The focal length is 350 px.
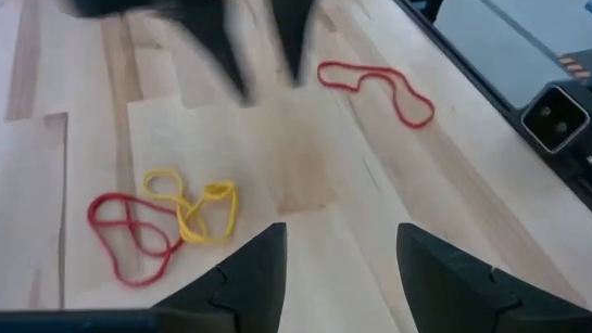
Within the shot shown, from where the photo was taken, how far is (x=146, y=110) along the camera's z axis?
11.57 inches

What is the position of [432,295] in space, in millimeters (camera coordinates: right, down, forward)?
(32, 30, 80)

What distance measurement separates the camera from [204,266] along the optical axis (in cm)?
21.5

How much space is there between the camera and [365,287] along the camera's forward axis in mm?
213

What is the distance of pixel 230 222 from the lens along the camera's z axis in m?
0.234

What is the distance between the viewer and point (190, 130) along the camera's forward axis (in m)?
0.283

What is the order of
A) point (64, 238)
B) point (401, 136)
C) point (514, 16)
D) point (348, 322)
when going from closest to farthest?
point (348, 322), point (64, 238), point (401, 136), point (514, 16)

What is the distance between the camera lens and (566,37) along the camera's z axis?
1.988 m

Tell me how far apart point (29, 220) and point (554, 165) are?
1.270 feet

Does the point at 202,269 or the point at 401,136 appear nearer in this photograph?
the point at 202,269

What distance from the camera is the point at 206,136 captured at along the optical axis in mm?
281

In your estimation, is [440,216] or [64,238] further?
[440,216]

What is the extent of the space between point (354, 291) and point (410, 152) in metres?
0.127

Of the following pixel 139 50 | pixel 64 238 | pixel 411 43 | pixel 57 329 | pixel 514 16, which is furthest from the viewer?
pixel 514 16

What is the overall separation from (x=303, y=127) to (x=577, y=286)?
0.224 meters

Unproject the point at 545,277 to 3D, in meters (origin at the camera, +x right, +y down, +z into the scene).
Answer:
(0.167, 0.074, 0.223)

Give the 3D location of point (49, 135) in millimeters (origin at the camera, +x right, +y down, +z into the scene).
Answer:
(-185, -23, 271)

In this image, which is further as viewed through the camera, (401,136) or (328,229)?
(401,136)

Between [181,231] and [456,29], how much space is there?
2.198 metres

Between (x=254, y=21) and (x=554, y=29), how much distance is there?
2369mm

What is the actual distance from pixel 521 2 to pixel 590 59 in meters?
0.531

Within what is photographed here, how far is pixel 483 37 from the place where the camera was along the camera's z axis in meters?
1.974

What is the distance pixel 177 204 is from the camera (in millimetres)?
240
